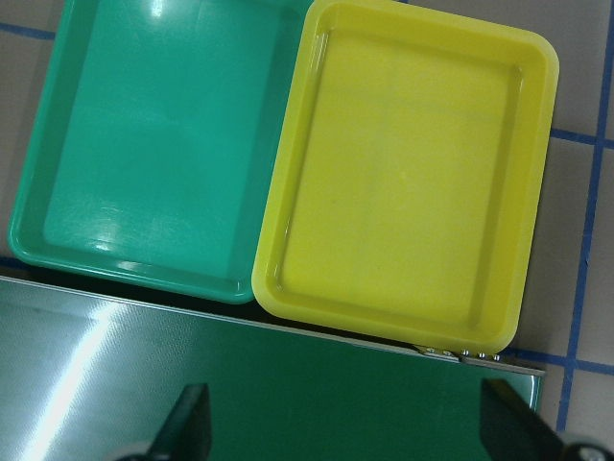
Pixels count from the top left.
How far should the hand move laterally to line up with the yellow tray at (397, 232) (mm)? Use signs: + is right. +78
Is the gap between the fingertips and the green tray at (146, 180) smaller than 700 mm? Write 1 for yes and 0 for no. 1
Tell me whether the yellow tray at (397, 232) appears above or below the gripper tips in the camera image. above
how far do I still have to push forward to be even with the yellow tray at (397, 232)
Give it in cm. 30.4
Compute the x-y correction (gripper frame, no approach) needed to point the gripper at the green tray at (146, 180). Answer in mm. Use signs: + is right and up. -179, +76
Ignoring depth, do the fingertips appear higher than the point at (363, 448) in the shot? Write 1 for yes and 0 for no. 1
